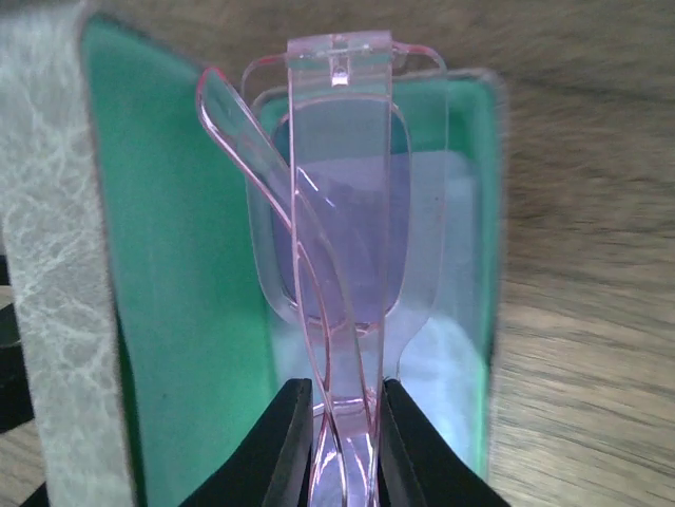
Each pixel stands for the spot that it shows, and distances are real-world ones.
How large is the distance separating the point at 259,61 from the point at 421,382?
114 millimetres

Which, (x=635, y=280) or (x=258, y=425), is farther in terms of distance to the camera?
(x=635, y=280)

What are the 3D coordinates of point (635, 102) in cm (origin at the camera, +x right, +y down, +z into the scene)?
(7.6, -3.8, 10.4)

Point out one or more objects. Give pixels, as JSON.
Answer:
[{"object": "open case", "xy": [158, 275]}]

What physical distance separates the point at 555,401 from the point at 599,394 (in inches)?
0.47

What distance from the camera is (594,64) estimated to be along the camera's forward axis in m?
0.105

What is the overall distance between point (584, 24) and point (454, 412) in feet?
0.377

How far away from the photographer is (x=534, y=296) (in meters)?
0.119

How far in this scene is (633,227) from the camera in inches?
4.27

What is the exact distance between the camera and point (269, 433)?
67mm

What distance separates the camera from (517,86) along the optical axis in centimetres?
11.1

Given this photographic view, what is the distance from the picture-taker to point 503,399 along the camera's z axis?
12.6 centimetres

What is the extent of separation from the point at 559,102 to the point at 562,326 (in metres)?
0.062

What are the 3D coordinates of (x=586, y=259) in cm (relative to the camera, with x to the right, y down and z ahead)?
(7.0, 0.2, 11.3)

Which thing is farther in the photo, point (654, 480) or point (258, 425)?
point (654, 480)

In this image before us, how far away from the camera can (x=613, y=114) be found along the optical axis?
10.5 cm

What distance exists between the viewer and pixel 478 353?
126 millimetres

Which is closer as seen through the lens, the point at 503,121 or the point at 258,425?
the point at 258,425
